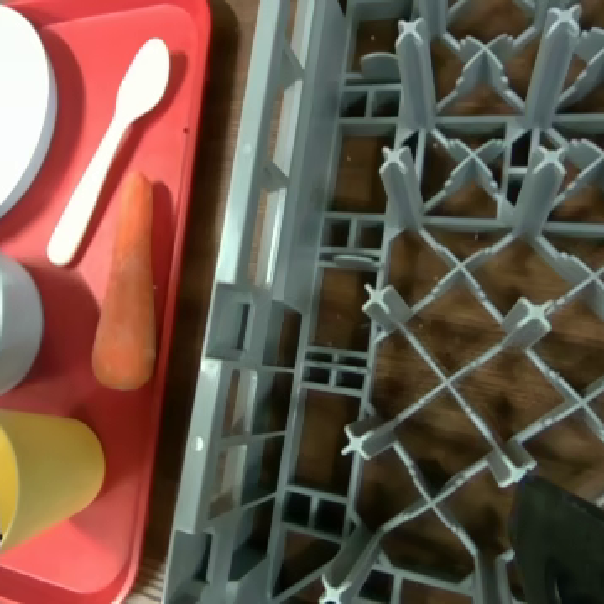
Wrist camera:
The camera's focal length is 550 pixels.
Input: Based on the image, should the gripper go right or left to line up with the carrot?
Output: left
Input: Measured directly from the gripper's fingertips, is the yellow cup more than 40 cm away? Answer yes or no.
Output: no
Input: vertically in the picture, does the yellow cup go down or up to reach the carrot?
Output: up
